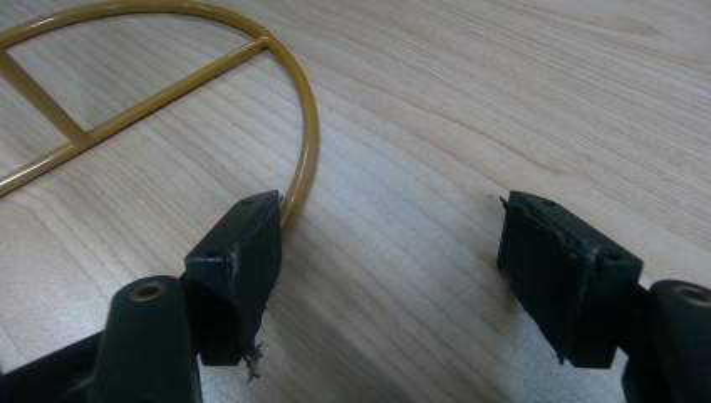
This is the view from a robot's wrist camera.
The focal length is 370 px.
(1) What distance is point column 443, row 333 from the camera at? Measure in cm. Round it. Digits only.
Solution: 11
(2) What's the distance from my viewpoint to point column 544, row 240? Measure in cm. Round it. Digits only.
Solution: 8
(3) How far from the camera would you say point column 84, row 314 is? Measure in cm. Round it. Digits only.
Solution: 12
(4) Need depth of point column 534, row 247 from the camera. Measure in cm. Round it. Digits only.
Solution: 8
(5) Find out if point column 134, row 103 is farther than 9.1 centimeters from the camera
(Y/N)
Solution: Y
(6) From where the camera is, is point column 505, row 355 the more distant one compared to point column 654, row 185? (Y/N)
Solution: N
